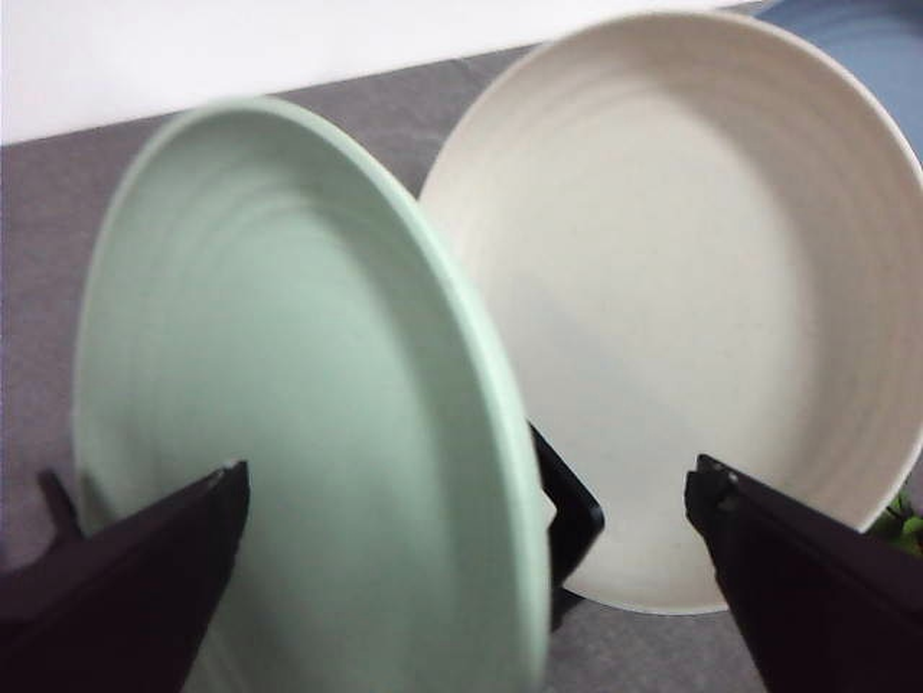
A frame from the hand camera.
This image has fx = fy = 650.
Getting the fingertips onto the light blue plate at (x=873, y=36) requires moving 185 mm to the right, 100 mm up and 219 mm forward.
The end-effector-frame vertical offset from the gripper line to the green plate at (x=280, y=318) comes out to 15 mm up.
The distance between the lens and the green plate at (x=280, y=318) is 185 mm.
Horizontally, the green plate at (x=280, y=318) is offset from the gripper to the left.
